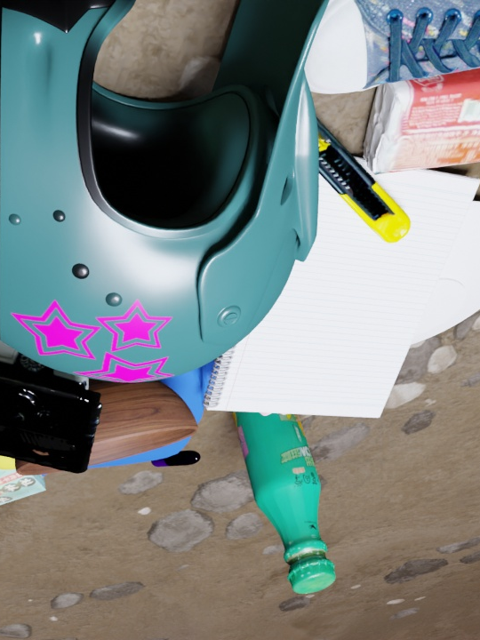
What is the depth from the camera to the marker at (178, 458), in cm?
86.1
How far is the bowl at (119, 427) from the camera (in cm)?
66.4
